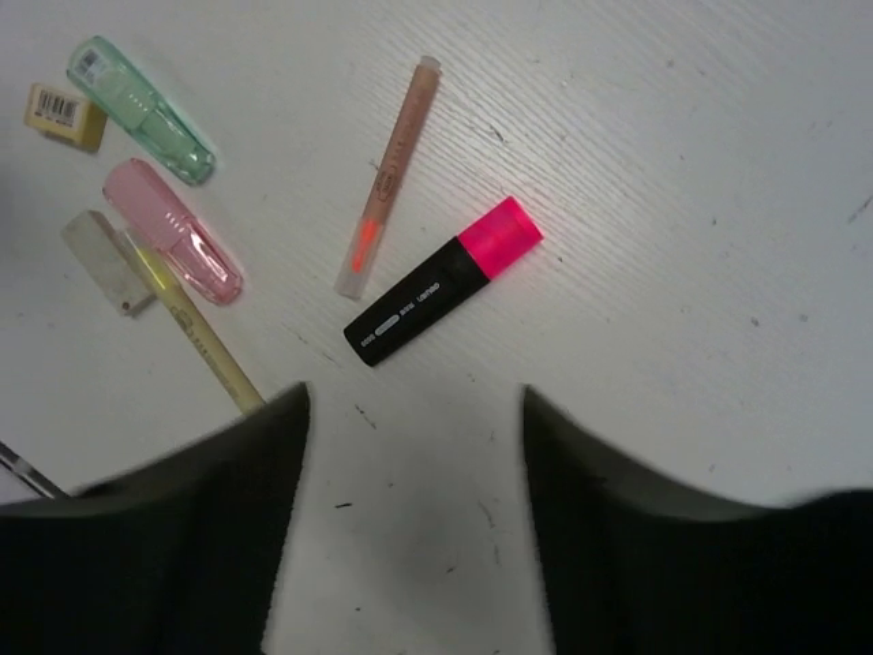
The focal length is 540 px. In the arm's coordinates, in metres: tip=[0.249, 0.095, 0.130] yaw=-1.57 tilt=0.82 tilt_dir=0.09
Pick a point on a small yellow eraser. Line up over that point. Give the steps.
Small yellow eraser: pixel (64, 116)
Where the gripper would land: (446, 353)
Error right in the image ~ -0.191 m
Error up in the image ~ 0.116 m
Image right, in the arm's axes = (cos(yaw), sin(yaw)) = (cos(-1.57), sin(-1.57)) = (0.001, -1.000)
Image up, in the arm's axes = (-sin(yaw), cos(yaw)) = (1.000, 0.001)
Move = error right * image right + error up * image up = -0.191 * (0.001, -1.000) + 0.116 * (1.000, 0.001) = (0.116, 0.191) m
Goal = tip + move = (0.249, 0.095) + (0.116, 0.191) = (0.365, 0.286) m
Distance to move = sqrt(0.116**2 + 0.191**2) = 0.223 m
Lined up to begin with (within 0.02 m)? 0.223 >= 0.02, so no
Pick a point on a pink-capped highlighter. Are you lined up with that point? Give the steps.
Pink-capped highlighter: pixel (134, 190)
Where the gripper would land: (446, 353)
Error right in the image ~ -0.156 m
Error up in the image ~ 0.080 m
Image right, in the arm's axes = (cos(yaw), sin(yaw)) = (cos(-1.57), sin(-1.57)) = (0.001, -1.000)
Image up, in the arm's axes = (-sin(yaw), cos(yaw)) = (1.000, 0.001)
Move = error right * image right + error up * image up = -0.156 * (0.001, -1.000) + 0.080 * (1.000, 0.001) = (0.080, 0.156) m
Goal = tip + move = (0.249, 0.095) + (0.080, 0.156) = (0.329, 0.251) m
Distance to move = sqrt(0.080**2 + 0.156**2) = 0.175 m
Lined up (within 0.02 m)? 0.175 >= 0.02, so no
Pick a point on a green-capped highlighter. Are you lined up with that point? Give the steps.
Green-capped highlighter: pixel (101, 71)
Where the gripper would land: (446, 353)
Error right in the image ~ -0.169 m
Error up in the image ~ 0.137 m
Image right, in the arm's axes = (cos(yaw), sin(yaw)) = (cos(-1.57), sin(-1.57)) = (0.001, -1.000)
Image up, in the arm's axes = (-sin(yaw), cos(yaw)) = (1.000, 0.001)
Move = error right * image right + error up * image up = -0.169 * (0.001, -1.000) + 0.137 * (1.000, 0.001) = (0.137, 0.169) m
Goal = tip + move = (0.249, 0.095) + (0.137, 0.169) = (0.386, 0.264) m
Distance to move = sqrt(0.137**2 + 0.169**2) = 0.218 m
Lined up (within 0.02 m)? 0.218 >= 0.02, so no
